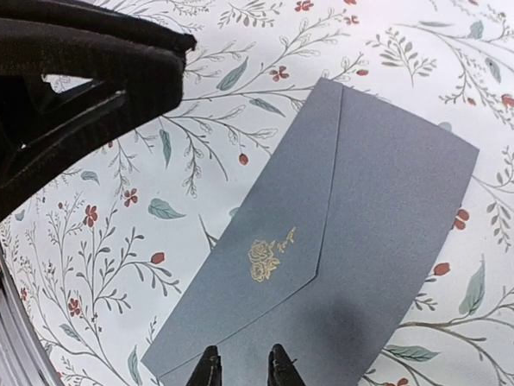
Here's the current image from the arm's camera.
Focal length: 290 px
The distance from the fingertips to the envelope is seven centimetres.
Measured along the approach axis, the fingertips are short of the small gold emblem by seven centimetres.
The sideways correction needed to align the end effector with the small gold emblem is one centimetre right.
